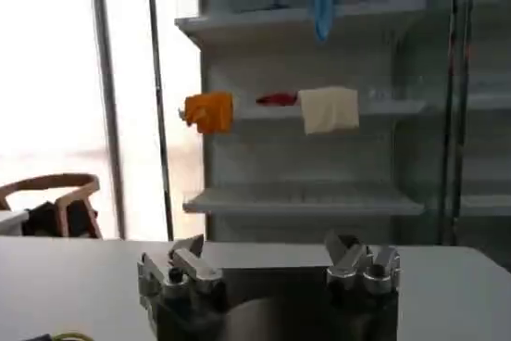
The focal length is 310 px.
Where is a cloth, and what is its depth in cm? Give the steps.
Location: (328, 103)
Opposite edges: (302, 112), (357, 106)
Span in pixels = √((357 − 302)² + (112 − 106)²) = 55 px
Physical span ≈ 19.4 cm
Distance = focal length × physical span / span in pixels = 310 × 19.4 / 55 = 109.3 cm
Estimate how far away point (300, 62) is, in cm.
146.4
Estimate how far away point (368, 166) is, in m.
1.46
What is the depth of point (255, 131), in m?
1.51
